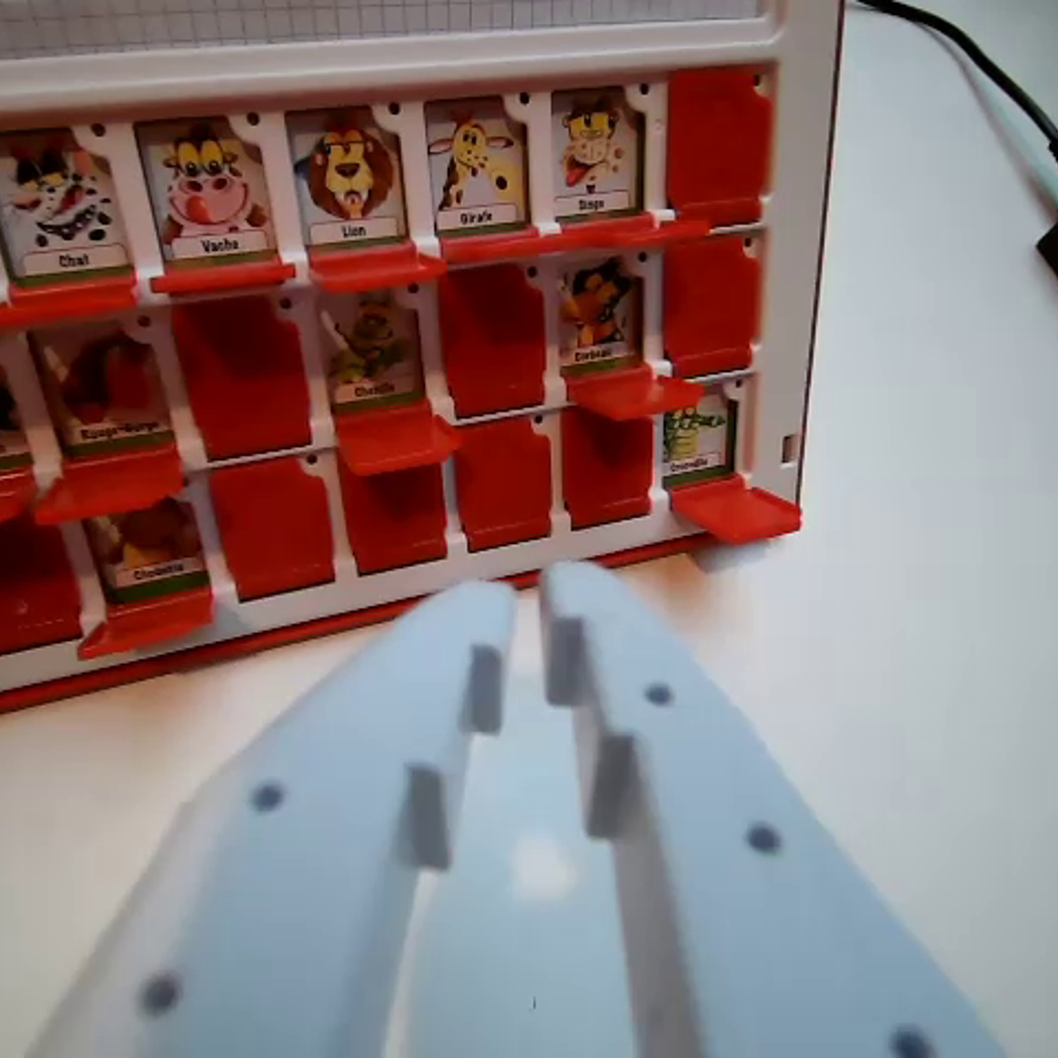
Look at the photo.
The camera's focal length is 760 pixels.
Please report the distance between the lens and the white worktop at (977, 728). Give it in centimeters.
It's 22.5 cm away.
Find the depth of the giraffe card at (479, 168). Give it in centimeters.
18.6 cm or so.
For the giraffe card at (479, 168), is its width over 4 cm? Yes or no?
No
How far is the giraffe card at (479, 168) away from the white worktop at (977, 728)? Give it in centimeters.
I get 21.2 cm.
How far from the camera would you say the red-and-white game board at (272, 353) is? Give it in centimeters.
Somewhere near 18.1 cm.
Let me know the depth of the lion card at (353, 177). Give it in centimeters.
The depth is 17.8 cm.
